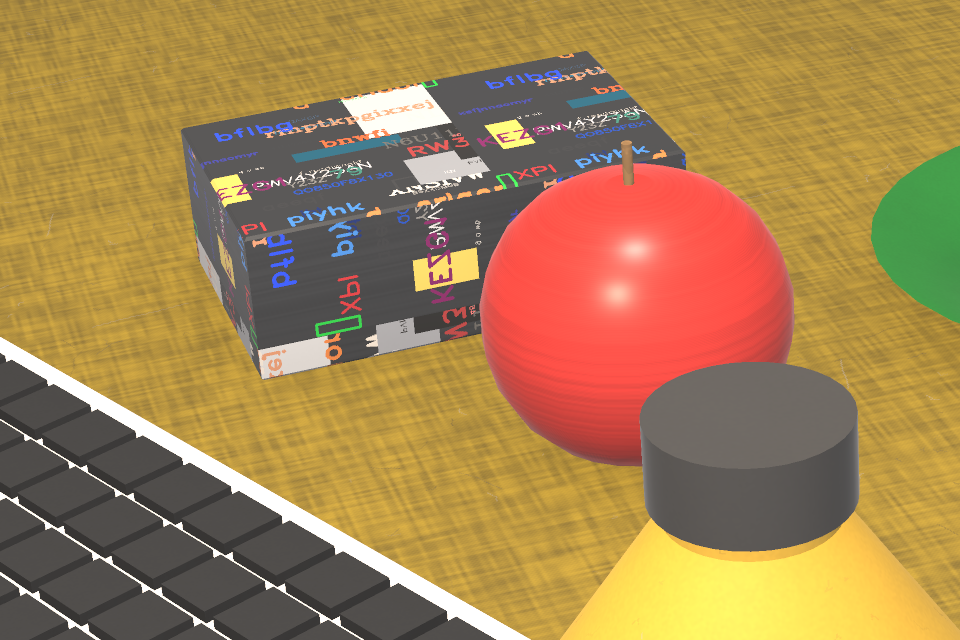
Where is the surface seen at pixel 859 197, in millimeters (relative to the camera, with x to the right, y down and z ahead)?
(105, -34, 809)

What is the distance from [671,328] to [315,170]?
5.63 inches

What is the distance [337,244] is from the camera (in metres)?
0.73

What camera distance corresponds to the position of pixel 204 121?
0.89 metres

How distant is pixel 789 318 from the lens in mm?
672

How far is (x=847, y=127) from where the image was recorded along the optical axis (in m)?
0.85

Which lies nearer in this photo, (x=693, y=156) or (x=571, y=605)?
(x=571, y=605)

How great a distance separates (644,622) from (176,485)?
27.4 centimetres

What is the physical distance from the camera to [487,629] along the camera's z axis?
1.991ft

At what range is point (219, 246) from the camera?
2.506ft

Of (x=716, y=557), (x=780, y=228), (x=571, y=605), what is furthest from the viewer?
(x=780, y=228)

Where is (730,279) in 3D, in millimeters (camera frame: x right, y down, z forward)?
(56, -9, 654)

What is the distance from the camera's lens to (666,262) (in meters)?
0.65

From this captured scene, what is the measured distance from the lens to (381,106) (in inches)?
31.09

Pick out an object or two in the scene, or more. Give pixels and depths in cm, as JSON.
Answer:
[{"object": "box", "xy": [392, 202], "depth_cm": 73.4}]

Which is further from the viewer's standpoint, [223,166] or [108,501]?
[223,166]

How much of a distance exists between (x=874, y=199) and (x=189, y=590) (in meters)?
0.27

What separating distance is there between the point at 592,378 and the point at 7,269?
0.23 m
